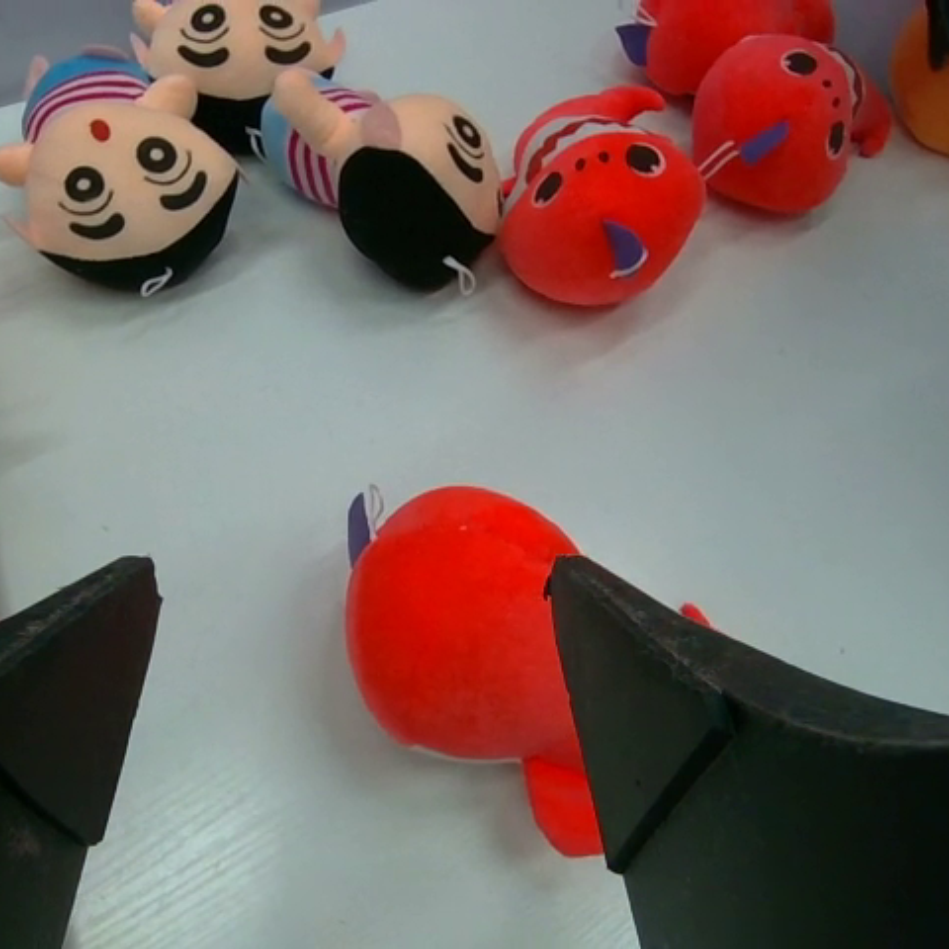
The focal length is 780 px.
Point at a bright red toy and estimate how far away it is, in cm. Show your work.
Pixel: (783, 107)
Opposite edges: (720, 58), (836, 184)
Apparent span = sqrt((836 - 720)**2 + (184 - 58)**2) = 171 px
Actual span ~ 11.6 cm
Distance from the camera = focal length * actual span / apparent span = 780 * 11.6 / 171 = 52.9 cm
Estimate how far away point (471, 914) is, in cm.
33.4
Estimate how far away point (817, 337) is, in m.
0.512
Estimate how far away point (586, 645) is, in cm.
12.9
